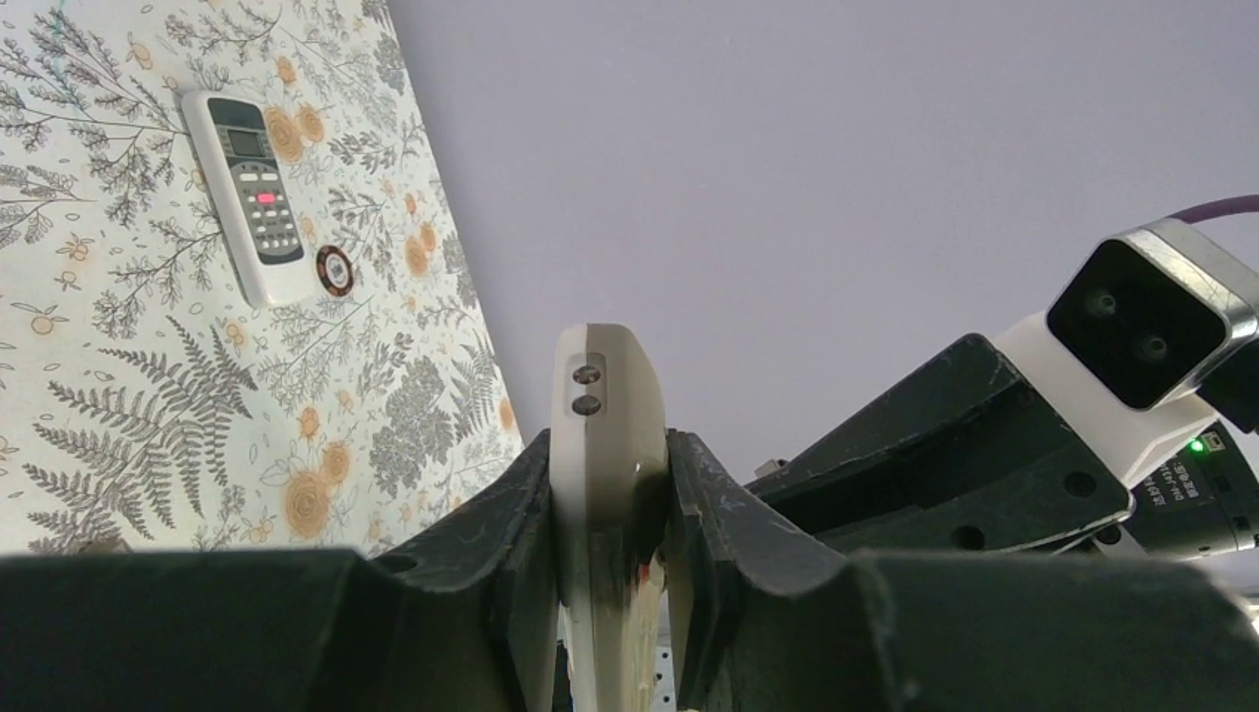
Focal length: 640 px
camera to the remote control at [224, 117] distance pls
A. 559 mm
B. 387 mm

B. 387 mm

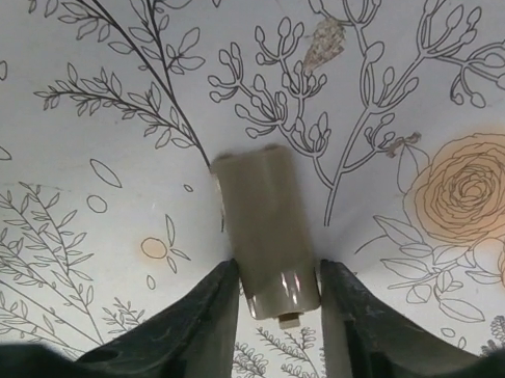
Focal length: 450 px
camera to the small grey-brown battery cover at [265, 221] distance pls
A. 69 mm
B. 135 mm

B. 135 mm

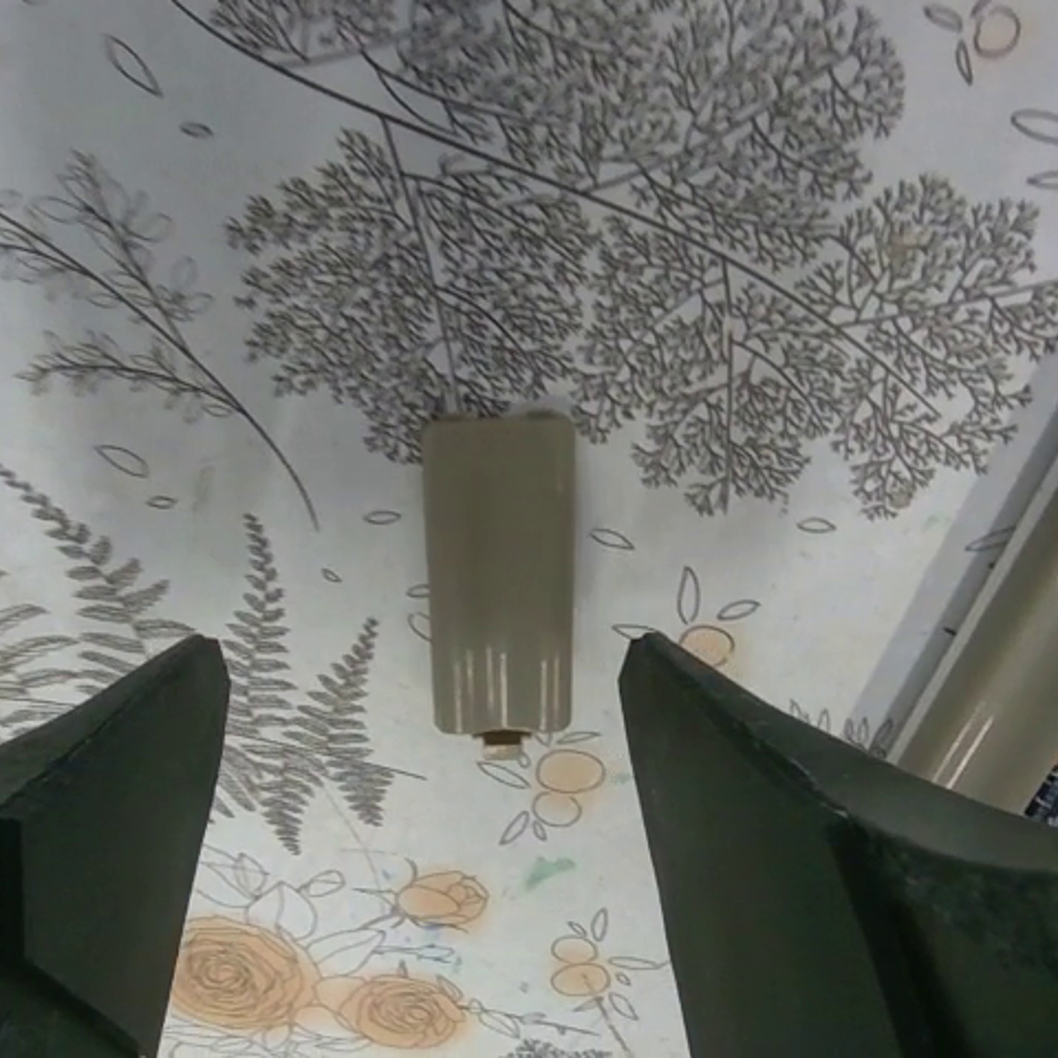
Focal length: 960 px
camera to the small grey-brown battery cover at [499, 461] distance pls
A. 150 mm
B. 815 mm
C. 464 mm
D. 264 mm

A. 150 mm

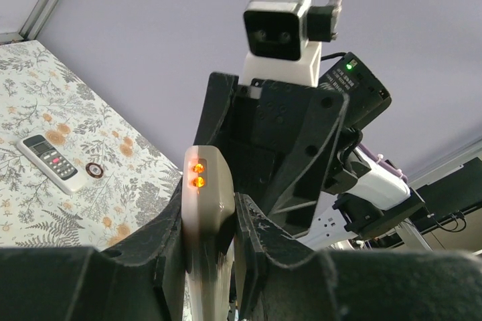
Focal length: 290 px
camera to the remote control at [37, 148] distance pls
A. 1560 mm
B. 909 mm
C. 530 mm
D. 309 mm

C. 530 mm

